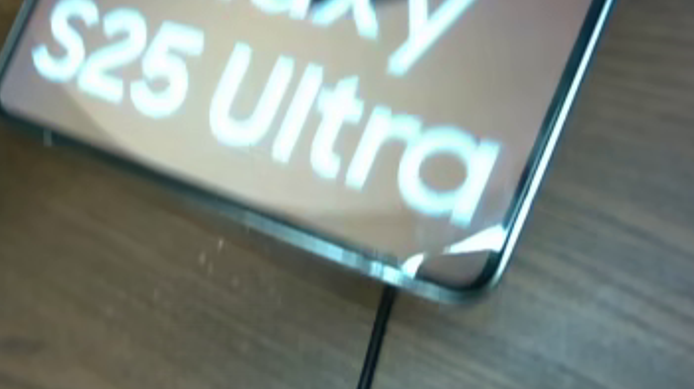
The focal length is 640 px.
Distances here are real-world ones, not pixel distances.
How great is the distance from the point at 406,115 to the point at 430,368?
0.656 feet

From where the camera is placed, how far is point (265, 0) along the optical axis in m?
0.086

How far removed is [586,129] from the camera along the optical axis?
0.282 metres

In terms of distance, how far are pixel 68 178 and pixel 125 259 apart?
0.057 metres

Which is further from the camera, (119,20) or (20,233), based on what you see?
(20,233)

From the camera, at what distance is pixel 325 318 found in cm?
27.2

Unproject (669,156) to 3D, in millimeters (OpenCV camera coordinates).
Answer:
(128, -14, 273)

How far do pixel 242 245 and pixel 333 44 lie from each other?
0.711 ft

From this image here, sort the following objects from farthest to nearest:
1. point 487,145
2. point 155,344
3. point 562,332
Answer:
point 155,344 > point 562,332 > point 487,145

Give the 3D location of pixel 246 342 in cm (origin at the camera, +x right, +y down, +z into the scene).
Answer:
(-4.4, 6.5, 27.4)

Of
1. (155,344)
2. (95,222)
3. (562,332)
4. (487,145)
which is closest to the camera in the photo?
(487,145)

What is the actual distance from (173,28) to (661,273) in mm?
230

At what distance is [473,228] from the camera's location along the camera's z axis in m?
0.074

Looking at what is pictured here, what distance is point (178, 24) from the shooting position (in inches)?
3.43

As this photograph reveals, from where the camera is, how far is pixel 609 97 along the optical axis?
0.936 ft

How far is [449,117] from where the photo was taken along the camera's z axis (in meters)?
0.077

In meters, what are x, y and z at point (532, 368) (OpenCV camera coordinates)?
(0.071, 0.068, 0.254)

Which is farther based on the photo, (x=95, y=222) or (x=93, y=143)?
(x=95, y=222)

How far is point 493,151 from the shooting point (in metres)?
0.076

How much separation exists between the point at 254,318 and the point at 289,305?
17mm

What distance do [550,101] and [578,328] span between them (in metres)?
0.201

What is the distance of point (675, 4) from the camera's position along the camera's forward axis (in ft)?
0.967

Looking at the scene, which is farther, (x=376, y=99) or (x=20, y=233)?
(x=20, y=233)
